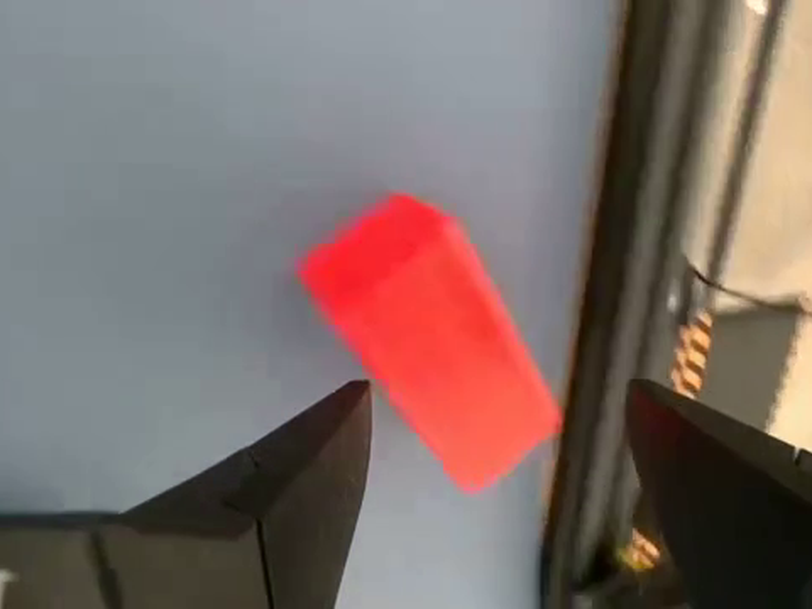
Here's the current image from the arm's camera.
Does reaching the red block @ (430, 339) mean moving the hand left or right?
left
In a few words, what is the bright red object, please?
A rectangular block
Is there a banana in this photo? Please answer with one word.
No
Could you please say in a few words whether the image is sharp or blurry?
Blurry and out of focus
